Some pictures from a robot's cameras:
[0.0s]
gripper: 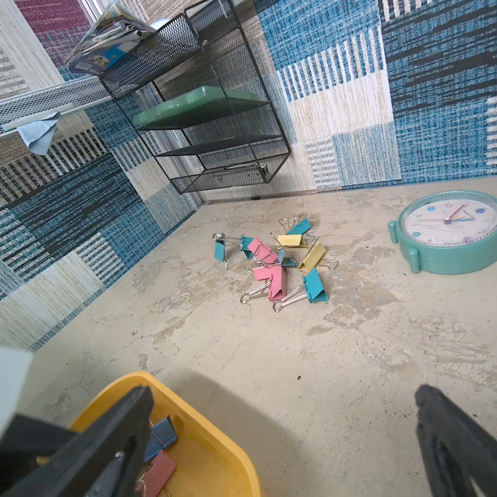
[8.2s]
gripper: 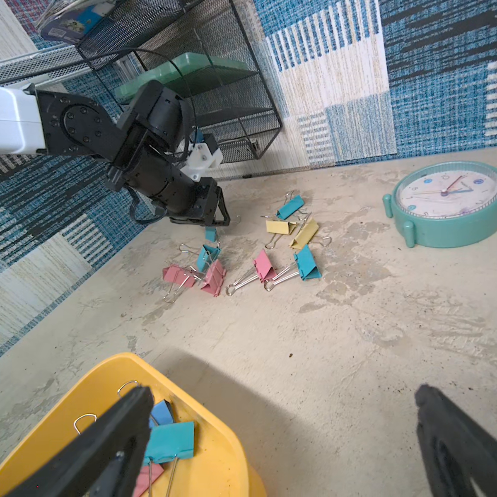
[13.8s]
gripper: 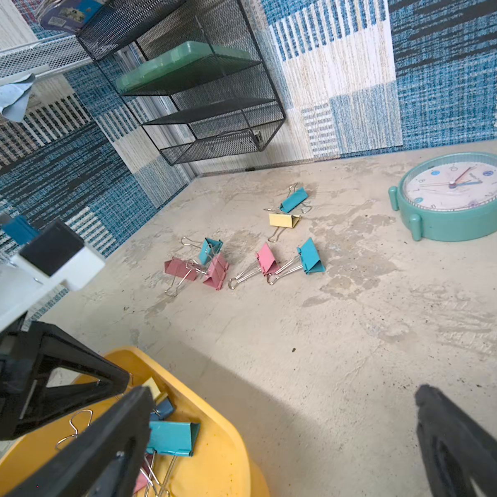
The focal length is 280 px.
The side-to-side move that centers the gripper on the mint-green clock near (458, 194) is 20.3 centimetres right.
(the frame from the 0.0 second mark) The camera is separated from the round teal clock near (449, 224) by 36.3 centimetres.
